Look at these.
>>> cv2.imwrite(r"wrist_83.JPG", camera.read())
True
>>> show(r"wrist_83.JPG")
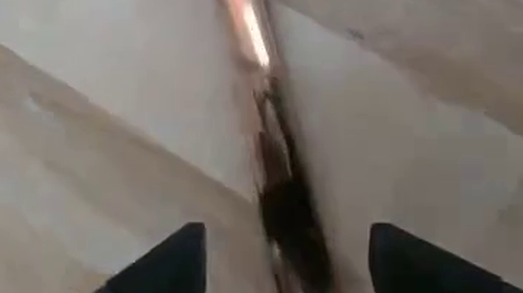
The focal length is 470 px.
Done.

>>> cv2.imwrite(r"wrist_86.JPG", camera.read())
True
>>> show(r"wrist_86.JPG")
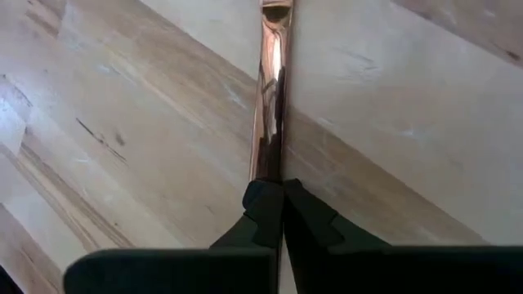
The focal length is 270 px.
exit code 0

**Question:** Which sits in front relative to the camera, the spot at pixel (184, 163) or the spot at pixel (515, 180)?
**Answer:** spot at pixel (515, 180)

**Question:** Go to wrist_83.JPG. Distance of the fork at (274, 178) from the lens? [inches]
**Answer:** 4.8

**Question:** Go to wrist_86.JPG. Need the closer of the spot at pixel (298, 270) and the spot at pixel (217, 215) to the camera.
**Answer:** spot at pixel (298, 270)

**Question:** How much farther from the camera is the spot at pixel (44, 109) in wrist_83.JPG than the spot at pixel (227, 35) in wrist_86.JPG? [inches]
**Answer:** 1.8

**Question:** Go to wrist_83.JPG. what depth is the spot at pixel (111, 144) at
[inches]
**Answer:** 5.3

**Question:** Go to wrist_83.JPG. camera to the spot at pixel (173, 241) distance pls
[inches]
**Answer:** 3.6

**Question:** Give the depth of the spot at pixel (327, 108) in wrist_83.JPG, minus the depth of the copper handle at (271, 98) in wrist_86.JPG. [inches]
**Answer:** 1.0

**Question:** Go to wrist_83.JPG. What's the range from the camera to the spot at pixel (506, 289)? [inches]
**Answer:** 2.9

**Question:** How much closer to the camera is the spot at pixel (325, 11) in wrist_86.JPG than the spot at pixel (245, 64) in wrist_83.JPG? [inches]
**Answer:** 1.4

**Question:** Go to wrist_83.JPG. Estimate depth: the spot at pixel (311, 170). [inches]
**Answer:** 4.7

